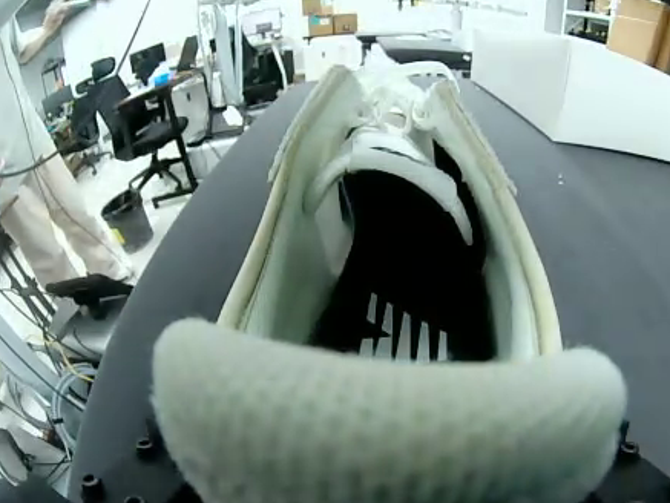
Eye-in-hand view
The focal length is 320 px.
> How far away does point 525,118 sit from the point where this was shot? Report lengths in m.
around 0.39 m
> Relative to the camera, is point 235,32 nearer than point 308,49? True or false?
true
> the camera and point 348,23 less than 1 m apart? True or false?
false
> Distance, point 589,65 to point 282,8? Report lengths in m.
around 4.18 m
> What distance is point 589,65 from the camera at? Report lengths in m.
around 0.24 m
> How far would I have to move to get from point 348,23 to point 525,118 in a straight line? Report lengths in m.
around 3.73 m
